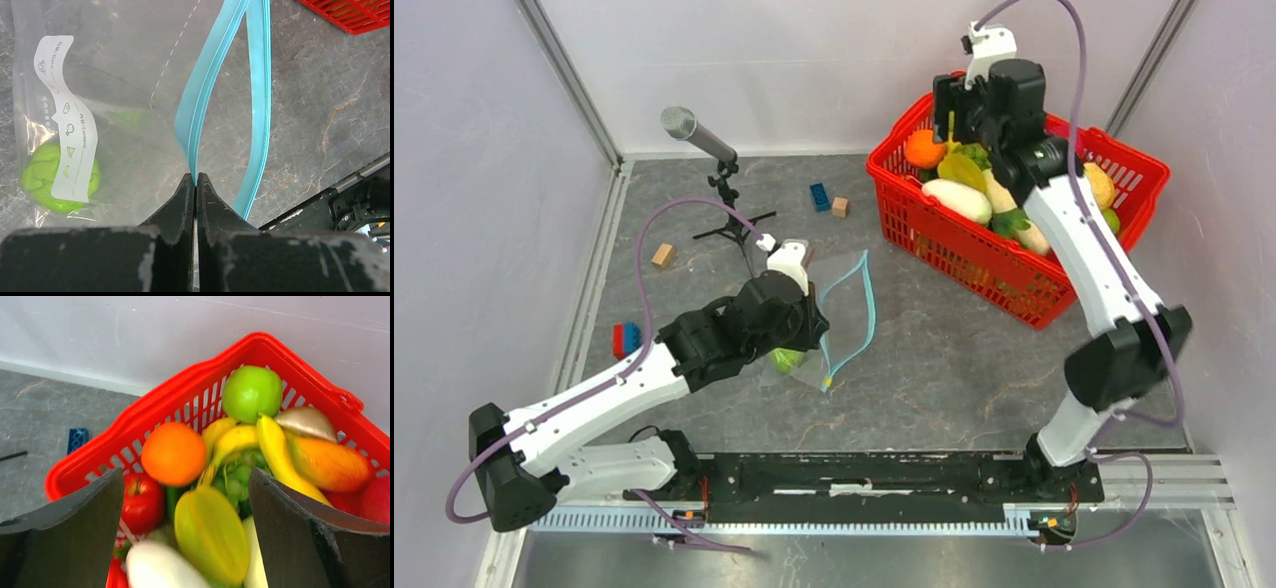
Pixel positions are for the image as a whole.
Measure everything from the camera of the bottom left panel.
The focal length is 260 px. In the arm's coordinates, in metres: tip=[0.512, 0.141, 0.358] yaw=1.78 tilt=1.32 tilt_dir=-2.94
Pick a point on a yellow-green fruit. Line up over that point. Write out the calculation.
Yellow-green fruit: pixel (211, 533)
Spot straight below the gripper: (183, 511)
Error right in the picture ≈ 0.026 m
Error up in the picture ≈ -0.022 m
Picture right, in the arm's axes = (cos(yaw), sin(yaw)) = (cos(1.78), sin(1.78)) = (-0.208, 0.978)
Picture up, in the arm's axes = (-sin(yaw), cos(yaw)) = (-0.978, -0.208)
Move = error right × picture right + error up × picture up = 0.026 × (-0.208, 0.978) + (-0.022) × (-0.978, -0.208) = (0.016, 0.030) m
Target = tip + move = (0.512, 0.141) + (0.016, 0.030) = (0.528, 0.171) m
Distance to move = √(0.016² + 0.030²) = 0.034 m
Already lined up (within 0.02 m)? 0.034 ≥ 0.02, so no
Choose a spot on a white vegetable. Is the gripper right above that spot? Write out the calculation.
White vegetable: pixel (160, 568)
Spot straight below the gripper: (183, 511)
Error right in the picture ≈ -0.019 m
Error up in the picture ≈ -0.052 m
Picture right, in the arm's axes = (cos(yaw), sin(yaw)) = (cos(1.78), sin(1.78)) = (-0.208, 0.978)
Picture up, in the arm's axes = (-sin(yaw), cos(yaw)) = (-0.978, -0.208)
Move = error right × picture right + error up × picture up = -0.019 × (-0.208, 0.978) + (-0.052) × (-0.978, -0.208) = (0.055, -0.008) m
Target = tip + move = (0.512, 0.141) + (0.055, -0.008) = (0.567, 0.133) m
Distance to move = √(0.055² + (-0.008)²) = 0.056 m
Lined up (within 0.02 m)? 0.056 ≥ 0.02, so no
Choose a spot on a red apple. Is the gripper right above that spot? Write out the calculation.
Red apple: pixel (142, 501)
Spot straight below the gripper: (183, 511)
Error right in the picture ≈ -0.048 m
Error up in the picture ≈ 0.019 m
Picture right, in the arm's axes = (cos(yaw), sin(yaw)) = (cos(1.78), sin(1.78)) = (-0.208, 0.978)
Picture up, in the arm's axes = (-sin(yaw), cos(yaw)) = (-0.978, -0.208)
Move = error right × picture right + error up × picture up = -0.048 × (-0.208, 0.978) + 0.019 × (-0.978, -0.208) = (-0.009, -0.051) m
Target = tip + move = (0.512, 0.141) + (-0.009, -0.051) = (0.503, 0.090) m
Distance to move = √((-0.009)² + (-0.051)²) = 0.052 m
Lined up (within 0.02 m)? 0.052 ≥ 0.02, so no
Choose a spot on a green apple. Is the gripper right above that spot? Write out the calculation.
Green apple: pixel (252, 392)
Spot straight below the gripper: (183, 511)
Error right in the picture ≈ 0.081 m
Error up in the picture ≈ 0.141 m
Picture right, in the arm's axes = (cos(yaw), sin(yaw)) = (cos(1.78), sin(1.78)) = (-0.208, 0.978)
Picture up, in the arm's axes = (-sin(yaw), cos(yaw)) = (-0.978, -0.208)
Move = error right × picture right + error up × picture up = 0.081 × (-0.208, 0.978) + 0.141 × (-0.978, -0.208) = (-0.155, 0.050) m
Target = tip + move = (0.512, 0.141) + (-0.155, 0.050) = (0.357, 0.191) m
Distance to move = √((-0.155)² + 0.050²) = 0.163 m
Lined up (within 0.02 m)? 0.163 ≥ 0.02, so no
